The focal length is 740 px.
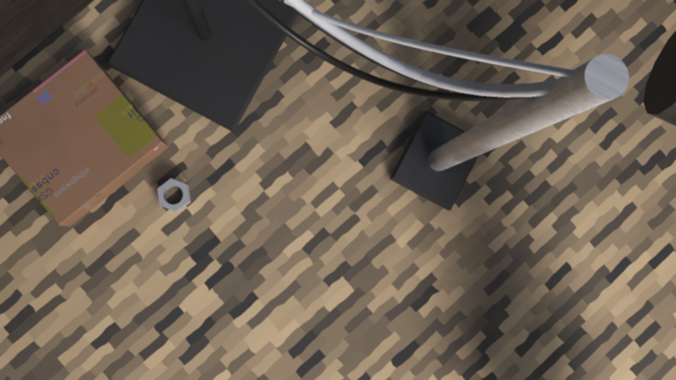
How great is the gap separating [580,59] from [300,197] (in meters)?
0.295

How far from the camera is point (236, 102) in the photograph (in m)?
0.661

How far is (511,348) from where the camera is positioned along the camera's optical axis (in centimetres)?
68.0

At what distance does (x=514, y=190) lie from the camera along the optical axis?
69.0 centimetres

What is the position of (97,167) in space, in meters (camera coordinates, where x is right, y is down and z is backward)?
(-0.203, -0.019, -0.629)

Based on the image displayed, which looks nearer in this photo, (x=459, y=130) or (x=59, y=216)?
(x=59, y=216)

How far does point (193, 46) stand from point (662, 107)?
39.8cm

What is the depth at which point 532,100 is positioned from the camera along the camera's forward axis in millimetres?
391

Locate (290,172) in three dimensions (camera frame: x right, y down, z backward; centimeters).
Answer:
(-4.3, -1.6, -67.5)

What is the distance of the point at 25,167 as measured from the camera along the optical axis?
624 millimetres

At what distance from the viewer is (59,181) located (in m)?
0.626

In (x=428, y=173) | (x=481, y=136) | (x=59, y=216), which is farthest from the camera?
(x=428, y=173)

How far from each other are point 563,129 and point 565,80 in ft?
1.203

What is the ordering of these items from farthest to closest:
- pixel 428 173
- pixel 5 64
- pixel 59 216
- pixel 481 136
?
pixel 5 64
pixel 428 173
pixel 59 216
pixel 481 136

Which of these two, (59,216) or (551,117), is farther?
(59,216)

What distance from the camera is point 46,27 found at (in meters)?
1.607

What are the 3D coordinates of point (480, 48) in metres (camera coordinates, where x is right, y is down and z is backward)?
(0.134, -0.132, -0.696)

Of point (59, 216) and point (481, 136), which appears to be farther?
point (59, 216)

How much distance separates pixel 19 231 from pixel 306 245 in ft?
0.828

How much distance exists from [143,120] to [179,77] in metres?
0.054

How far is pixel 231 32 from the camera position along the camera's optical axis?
664 mm

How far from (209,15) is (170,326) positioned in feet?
0.913

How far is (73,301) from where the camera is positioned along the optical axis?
654 millimetres
